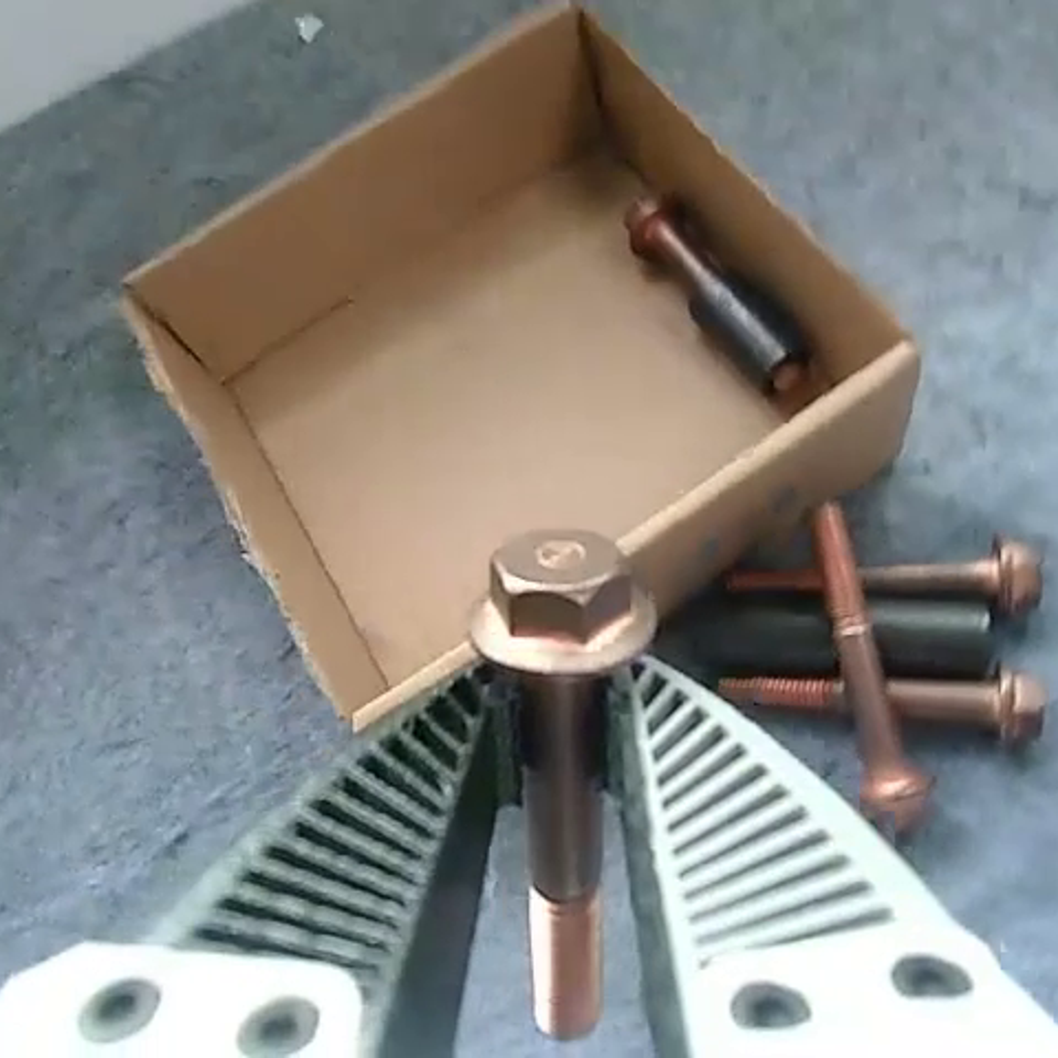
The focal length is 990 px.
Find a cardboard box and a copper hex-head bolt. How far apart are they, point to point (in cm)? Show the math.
Cardboard box: at (417, 353), depth: about 31.1 cm
Copper hex-head bolt: at (565, 616), depth: about 11.7 cm
Offset in the image plane: about 8.1 cm
Depth offset = 31.1 - 11.7 = 19.4 cm
Straight-line distance = sqrt(offset in the image plane^2 + depth offset^2) = sqrt(8.1^2 + 19.4^2) = 21.0 cm
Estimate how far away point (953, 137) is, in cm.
30.2
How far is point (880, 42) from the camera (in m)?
0.32
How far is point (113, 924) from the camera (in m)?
0.26
